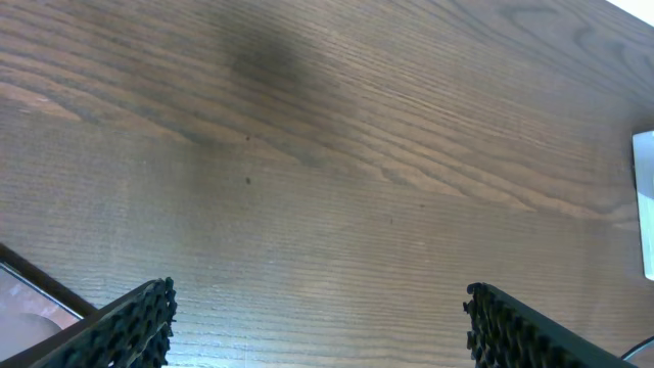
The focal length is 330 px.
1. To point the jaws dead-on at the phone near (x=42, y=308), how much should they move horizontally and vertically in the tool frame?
Left: 17.9 cm, then down: 8.8 cm.
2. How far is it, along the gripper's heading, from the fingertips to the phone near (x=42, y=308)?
About 8.0 cm.
